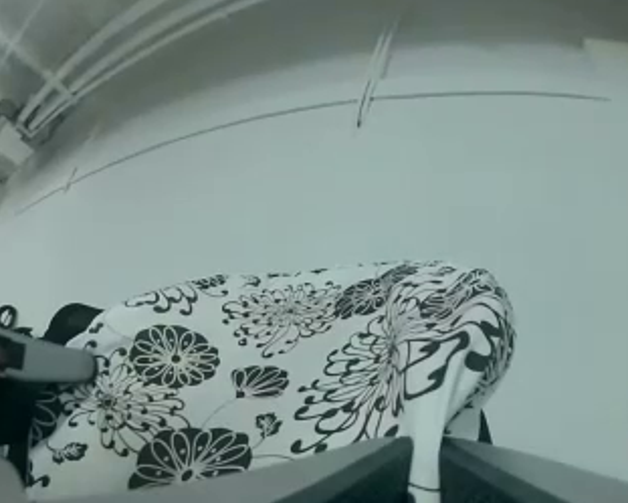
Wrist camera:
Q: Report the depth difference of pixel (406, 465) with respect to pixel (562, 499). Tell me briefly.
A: 4.3 cm.
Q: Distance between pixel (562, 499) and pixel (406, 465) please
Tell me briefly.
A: Close to 5.1 cm.
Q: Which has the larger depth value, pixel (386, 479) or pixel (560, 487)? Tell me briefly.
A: The farther one is pixel (386, 479).
